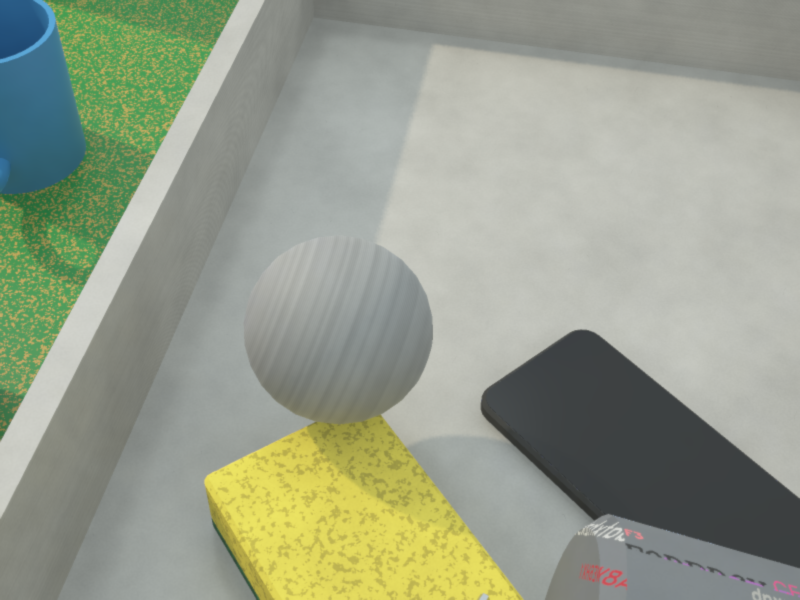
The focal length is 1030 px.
Q1. What depth does the camera see point (783, 546) at?
(A) 22 centimeters (B) 12 centimeters (C) 41 centimeters
A1. C

Q2. distance camera point (744, 545)
(A) 41 centimeters (B) 86 centimeters (C) 183 centimeters (D) 19 centimeters
A2. A

Q3. How far does the ball at pixel (338, 329) lie from the point of view of this shot?
(A) 19 centimeters (B) 70 centimeters (C) 10 centimeters (D) 36 centimeters
A3. D

Q4. What is the true 3D distance from the ball at pixel (338, 329) to point (599, 230)?
(A) 22 centimeters (B) 15 centimeters (C) 32 centimeters (D) 11 centimeters
A4. A

Q5. how far between point (654, 230) and point (141, 270)
(A) 18 centimeters (B) 8 centimeters (C) 27 centimeters (D) 12 centimeters
A5. C

Q6. So how far away from us is point (141, 270) in this picture?
(A) 74 centimeters (B) 43 centimeters
A6. B

Q7. point (206, 32) vs point (599, 230), which is further away
(A) point (599, 230) (B) point (206, 32)
A7. B

